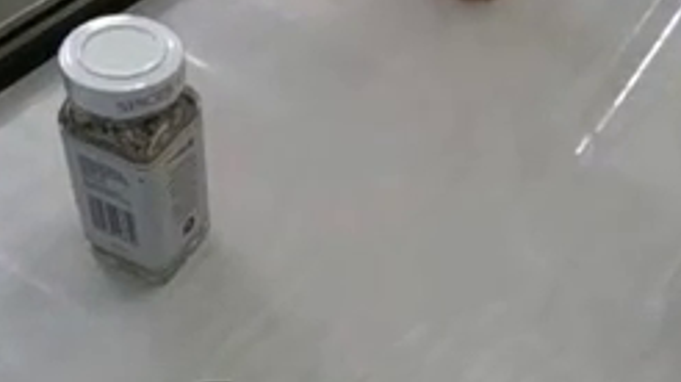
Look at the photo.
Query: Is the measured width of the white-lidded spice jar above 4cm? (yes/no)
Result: yes
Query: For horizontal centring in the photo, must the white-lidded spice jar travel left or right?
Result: right
